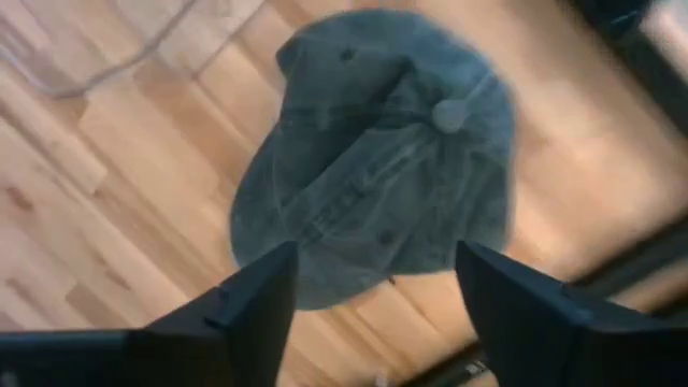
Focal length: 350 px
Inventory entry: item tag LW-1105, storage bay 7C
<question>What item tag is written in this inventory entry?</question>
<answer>LW-1105</answer>
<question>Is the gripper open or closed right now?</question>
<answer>Open</answer>
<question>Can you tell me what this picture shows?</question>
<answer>A dark grey-green baseball cap lies on a light wooden surface, with the dark fingers of a gripper in front of it.</answer>
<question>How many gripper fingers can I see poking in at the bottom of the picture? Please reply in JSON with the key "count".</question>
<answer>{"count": 2}</answer>
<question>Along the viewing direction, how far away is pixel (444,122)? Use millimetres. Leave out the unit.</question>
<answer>173</answer>
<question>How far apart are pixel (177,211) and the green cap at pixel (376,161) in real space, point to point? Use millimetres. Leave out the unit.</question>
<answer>237</answer>
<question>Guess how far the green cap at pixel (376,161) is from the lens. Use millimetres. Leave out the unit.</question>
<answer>184</answer>
